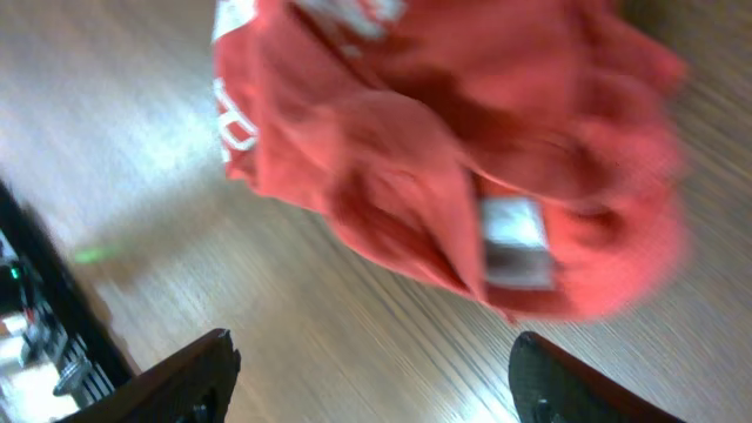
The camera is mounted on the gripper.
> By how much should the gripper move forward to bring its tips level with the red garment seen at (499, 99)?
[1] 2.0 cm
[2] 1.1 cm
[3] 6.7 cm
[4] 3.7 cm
3
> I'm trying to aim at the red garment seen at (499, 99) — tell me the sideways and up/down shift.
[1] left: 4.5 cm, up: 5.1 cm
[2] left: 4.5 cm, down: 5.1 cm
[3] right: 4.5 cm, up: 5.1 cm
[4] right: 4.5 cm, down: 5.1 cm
3
